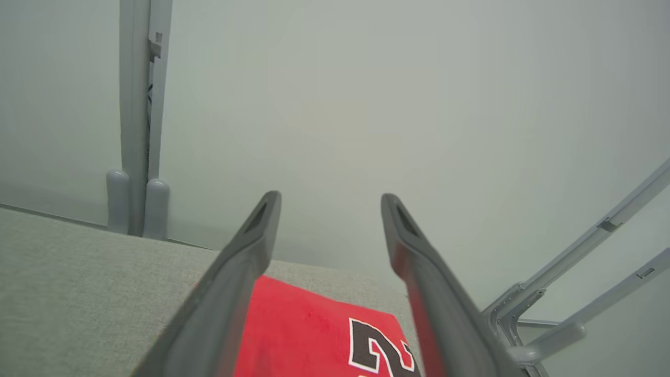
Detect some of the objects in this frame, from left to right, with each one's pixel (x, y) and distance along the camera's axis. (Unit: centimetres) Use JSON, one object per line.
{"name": "gray metal frame", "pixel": [134, 48], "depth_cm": 35.6}
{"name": "gray metal frame", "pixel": [158, 34], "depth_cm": 35.1}
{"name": "red jersey", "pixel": [289, 331], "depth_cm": 20.8}
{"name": "gray metal frame", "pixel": [502, 315], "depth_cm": 78.6}

